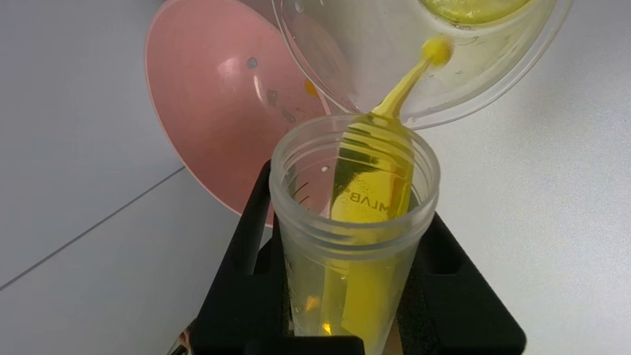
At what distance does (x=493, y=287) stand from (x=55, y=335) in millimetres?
433

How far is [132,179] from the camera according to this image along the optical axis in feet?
1.150

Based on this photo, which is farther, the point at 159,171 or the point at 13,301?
the point at 159,171

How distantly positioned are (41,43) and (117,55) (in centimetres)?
5.5

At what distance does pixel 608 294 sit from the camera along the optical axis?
8.82 inches

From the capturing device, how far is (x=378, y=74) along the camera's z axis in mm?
230

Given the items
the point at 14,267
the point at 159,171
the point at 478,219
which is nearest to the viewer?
the point at 478,219

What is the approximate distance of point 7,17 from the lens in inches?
7.79

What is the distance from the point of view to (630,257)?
0.205 metres

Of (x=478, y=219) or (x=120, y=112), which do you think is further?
(x=120, y=112)

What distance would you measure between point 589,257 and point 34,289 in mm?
440

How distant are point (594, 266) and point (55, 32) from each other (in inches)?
14.83

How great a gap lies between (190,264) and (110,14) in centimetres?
39.7

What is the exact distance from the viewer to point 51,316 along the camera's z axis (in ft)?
1.118

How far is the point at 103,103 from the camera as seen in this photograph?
0.916 feet

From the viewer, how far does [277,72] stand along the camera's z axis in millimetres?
251

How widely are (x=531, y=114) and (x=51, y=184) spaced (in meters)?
0.344

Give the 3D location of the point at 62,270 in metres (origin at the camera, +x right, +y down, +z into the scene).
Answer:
(-0.245, 0.090, 0.327)

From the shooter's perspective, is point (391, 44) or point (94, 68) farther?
point (94, 68)

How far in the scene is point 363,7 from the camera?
0.208 meters

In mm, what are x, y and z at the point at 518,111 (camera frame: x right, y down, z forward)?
(113, -37, 197)

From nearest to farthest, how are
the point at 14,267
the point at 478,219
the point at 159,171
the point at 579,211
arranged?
the point at 579,211 → the point at 478,219 → the point at 14,267 → the point at 159,171

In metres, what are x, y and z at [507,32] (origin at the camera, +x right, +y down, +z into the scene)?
(0.096, -0.072, 0.176)
